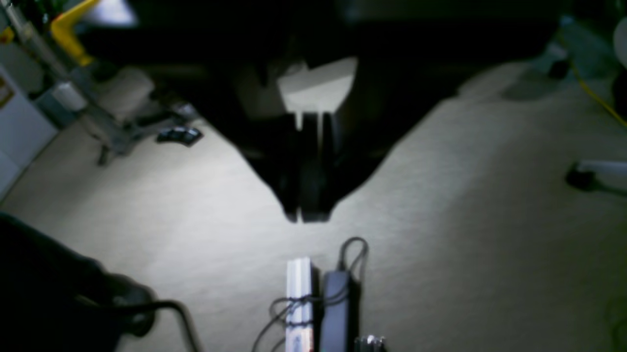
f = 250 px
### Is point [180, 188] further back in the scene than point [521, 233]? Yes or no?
yes

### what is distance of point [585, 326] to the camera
21.4 inches

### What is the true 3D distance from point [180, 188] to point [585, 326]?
58.8 inches

